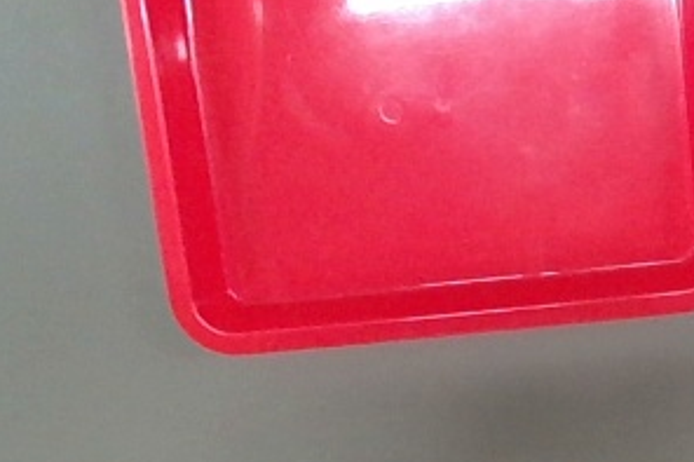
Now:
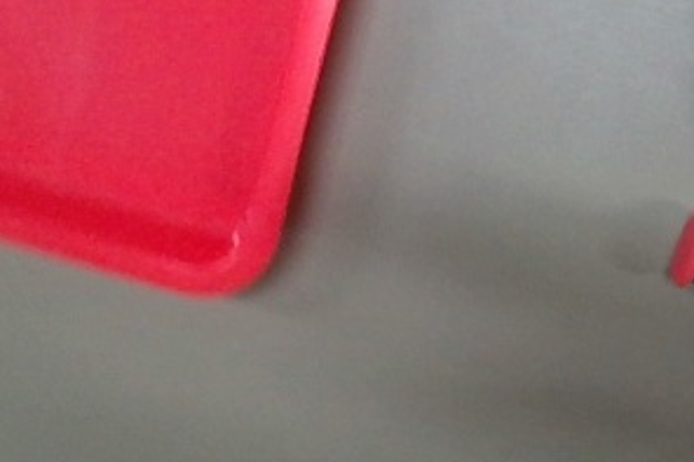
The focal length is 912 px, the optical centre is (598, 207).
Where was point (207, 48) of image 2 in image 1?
[624, 128]
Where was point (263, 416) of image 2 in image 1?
out of view
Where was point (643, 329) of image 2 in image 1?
out of view
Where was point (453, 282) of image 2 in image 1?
out of view
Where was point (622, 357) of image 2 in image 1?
out of view
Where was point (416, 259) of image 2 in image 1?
out of view
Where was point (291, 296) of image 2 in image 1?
out of view
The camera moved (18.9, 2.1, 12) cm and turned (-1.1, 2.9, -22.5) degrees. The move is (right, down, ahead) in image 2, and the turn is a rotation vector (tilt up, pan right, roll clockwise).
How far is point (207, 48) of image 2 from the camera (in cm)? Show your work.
Same point in image 1: (624, 128)
Lens distortion: small
Without the rotation = (624, 128) rotated by (1.1, -2.9, 22.5) degrees = (611, 118)
Disparity in x = 611 - 207 = 404 px
Pixels from centre = 611 - 598 = 13 px
Depth = (focal length · move right - pixels from centre · move ahead) / disparity = (912 · 18.9 - 13 · 12) / 404 = (17236.8 - 156) / 404 = 17080.8 / 404 = 42.3 cm
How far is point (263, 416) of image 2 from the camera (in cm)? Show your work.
Same point in image 1: out of view, so can't triangulate
Depth by eye ≈ 44.7 cm
